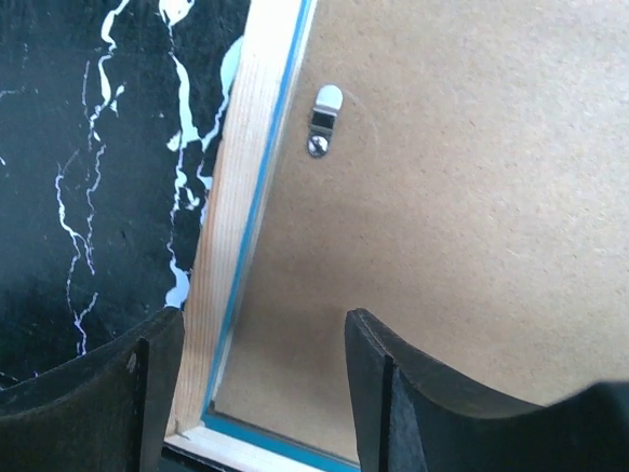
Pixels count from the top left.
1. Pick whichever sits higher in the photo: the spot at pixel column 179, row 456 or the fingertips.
the fingertips
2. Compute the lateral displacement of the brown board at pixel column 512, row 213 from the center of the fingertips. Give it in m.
0.080 m right
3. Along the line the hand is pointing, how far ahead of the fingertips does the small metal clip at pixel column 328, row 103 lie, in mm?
52 mm
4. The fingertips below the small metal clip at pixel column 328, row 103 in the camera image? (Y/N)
Y
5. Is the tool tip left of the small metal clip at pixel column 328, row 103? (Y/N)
Y
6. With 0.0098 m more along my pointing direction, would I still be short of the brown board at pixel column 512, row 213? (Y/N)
Y
